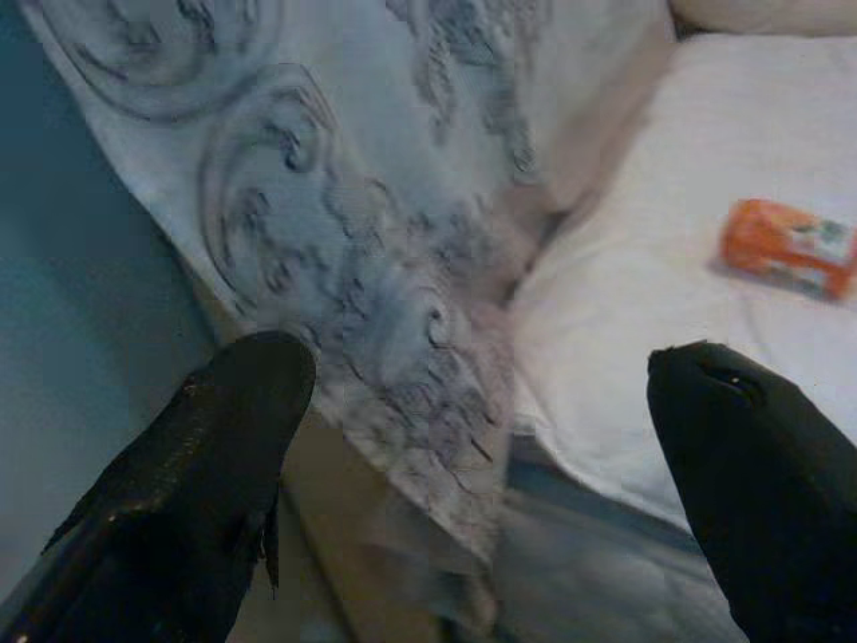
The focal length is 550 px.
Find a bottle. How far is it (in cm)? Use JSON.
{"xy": [771, 240], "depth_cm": 43.3}
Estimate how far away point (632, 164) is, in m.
0.676
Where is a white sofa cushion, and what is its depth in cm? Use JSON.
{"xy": [605, 295], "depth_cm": 46.9}
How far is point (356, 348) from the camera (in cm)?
28.4
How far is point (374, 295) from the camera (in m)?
0.286
